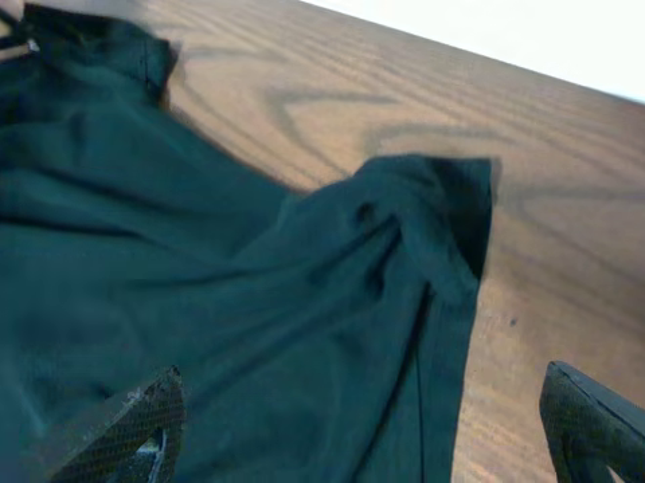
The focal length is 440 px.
Operator: What distance is the point at (77,39) from the camera at, in centimetres? Round it. Return JSON.
Robot: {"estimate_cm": 41}
Operator: Say the depth of the point at (300,365). Report lengths in centimetres. Round it. Return JSON.
Robot: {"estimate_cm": 28}
Operator: Taking 70 cm as the threshold, is the point at (62,54) beyond it from the camera? Return JSON.
Robot: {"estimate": false}
Operator: what is distance of the point at (444,400) to the camera
Report lengths in centimetres. Round it. Return JSON.
Robot: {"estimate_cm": 25}
Operator: If I drew a straight line from the point at (300,365) to the point at (62,54), how long would it be, in centimetres? Round it. Return JSON.
Robot: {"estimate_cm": 36}
Operator: Does the gap between the lens and the point at (593,63) exceed 40 cm? Return JSON.
Robot: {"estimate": false}
